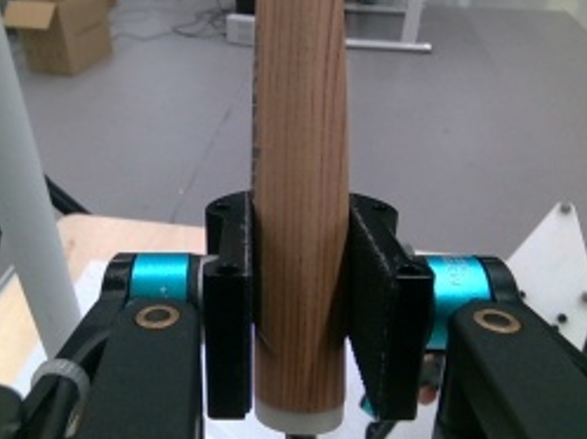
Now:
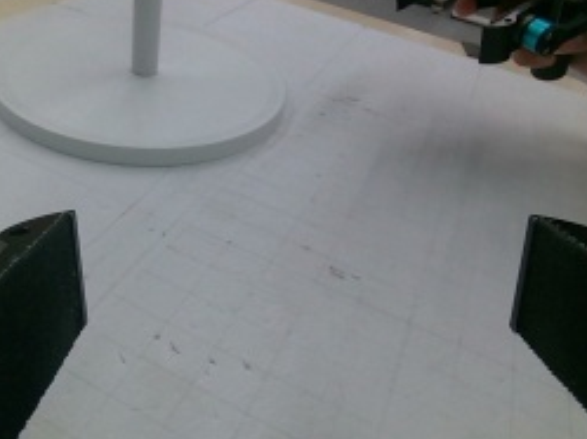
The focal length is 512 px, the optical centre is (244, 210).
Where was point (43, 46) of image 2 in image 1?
out of view
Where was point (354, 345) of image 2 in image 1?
out of view
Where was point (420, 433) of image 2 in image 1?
out of view
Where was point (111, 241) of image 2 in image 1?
out of view
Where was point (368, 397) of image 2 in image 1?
out of view
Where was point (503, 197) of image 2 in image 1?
out of view
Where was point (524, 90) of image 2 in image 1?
hidden
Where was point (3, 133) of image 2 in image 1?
out of view
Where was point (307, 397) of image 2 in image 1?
out of view
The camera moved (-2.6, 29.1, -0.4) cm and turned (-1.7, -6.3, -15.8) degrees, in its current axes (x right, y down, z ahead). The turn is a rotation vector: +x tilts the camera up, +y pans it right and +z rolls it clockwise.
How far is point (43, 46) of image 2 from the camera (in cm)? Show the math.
In image 1: out of view, so can't triangulate
Depth by eye ≈ 37.9 cm
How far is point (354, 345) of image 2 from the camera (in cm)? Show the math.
In image 1: out of view, so can't triangulate
Depth by eye ≈ 22.3 cm
